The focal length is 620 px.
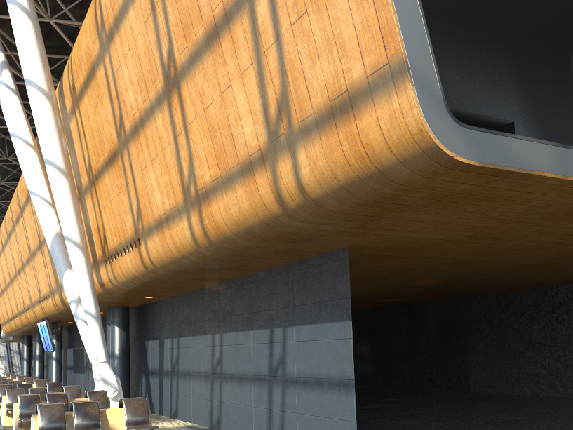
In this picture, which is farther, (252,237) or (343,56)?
(252,237)

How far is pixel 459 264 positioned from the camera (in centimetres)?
1109

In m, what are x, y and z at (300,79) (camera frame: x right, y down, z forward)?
(0.13, -1.30, 6.17)

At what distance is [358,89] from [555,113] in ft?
37.5

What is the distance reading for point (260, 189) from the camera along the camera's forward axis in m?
7.20

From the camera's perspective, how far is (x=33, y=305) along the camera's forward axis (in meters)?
24.8

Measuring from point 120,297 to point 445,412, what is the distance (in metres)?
8.42

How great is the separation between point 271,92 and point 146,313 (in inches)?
475

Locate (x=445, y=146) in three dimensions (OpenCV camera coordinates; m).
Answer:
(1.25, -0.53, 4.98)

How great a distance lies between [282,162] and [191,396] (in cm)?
879

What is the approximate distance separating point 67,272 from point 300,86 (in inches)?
446

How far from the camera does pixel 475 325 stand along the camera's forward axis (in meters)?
20.5

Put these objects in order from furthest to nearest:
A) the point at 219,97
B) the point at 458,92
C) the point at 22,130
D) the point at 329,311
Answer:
1. the point at 22,130
2. the point at 458,92
3. the point at 329,311
4. the point at 219,97

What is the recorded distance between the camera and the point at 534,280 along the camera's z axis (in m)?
14.5

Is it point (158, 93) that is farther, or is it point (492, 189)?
point (158, 93)

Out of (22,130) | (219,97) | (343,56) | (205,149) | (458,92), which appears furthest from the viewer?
(22,130)

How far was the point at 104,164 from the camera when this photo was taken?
40.4 feet

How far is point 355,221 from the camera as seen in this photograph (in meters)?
7.12

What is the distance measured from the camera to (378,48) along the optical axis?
5.17 meters

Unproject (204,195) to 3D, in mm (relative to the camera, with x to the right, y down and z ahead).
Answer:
(-1128, -263, 8547)

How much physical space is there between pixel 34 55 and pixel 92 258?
15.1 feet

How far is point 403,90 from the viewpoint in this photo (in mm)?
4999
